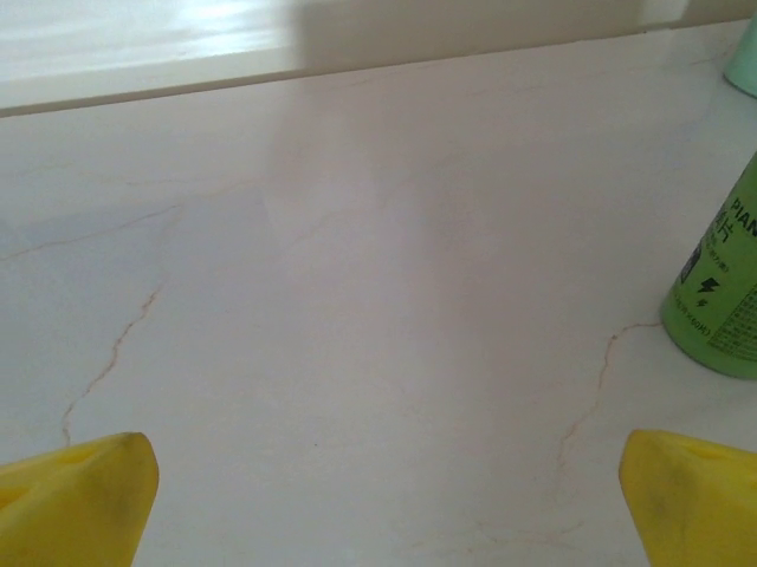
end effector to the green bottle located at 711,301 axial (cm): 7.8
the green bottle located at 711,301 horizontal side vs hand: right
